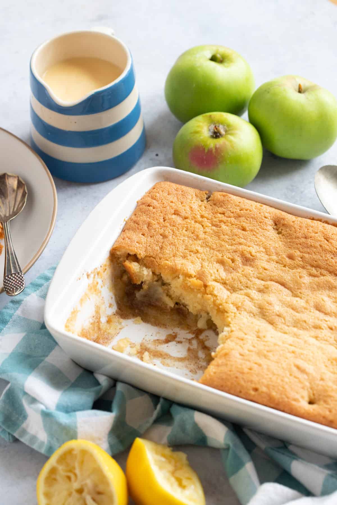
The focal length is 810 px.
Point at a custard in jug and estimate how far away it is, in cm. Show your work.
Pixel: (80, 77)
Edge pixels: (46, 83), (121, 68)
Span in pixels = sqrt((121 - 46)^2 + (83 - 68)^2) = 76 px
Physical span: about 6.7 cm
Distance = focal length * physical span / span in pixels = 810 * 6.7 / 76 = 71.4 cm
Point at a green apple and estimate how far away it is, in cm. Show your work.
Pixel: (208, 83)
Edge pixels: (164, 92), (251, 73)
Span in pixels = sqrt((251 - 164)^2 + (92 - 73)^2) = 89 px
Physical span: about 8.1 cm
Distance = focal length * physical span / span in pixels = 810 * 8.1 / 89 = 73.7 cm
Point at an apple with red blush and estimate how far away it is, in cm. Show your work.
Pixel: (219, 148)
Edge pixels: (175, 139), (261, 157)
Span in pixels = sqrt((261 - 175)^2 + (157 - 139)^2) = 88 px
Physical span: about 7.6 cm
Distance = focal length * physical span / span in pixels = 810 * 7.6 / 88 = 70.0 cm
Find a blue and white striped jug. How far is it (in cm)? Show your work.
Pixel: (91, 117)
Edge pixels: (79, 31), (94, 181)
Span in pixels = sqrt((94 - 79)^2 + (181 - 31)^2) = 151 px
Physical span: about 13.1 cm
Distance = focal length * physical span / span in pixels = 810 * 13.1 / 151 = 70.3 cm
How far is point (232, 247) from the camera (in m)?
0.615
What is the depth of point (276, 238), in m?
0.616
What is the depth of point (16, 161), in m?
0.705
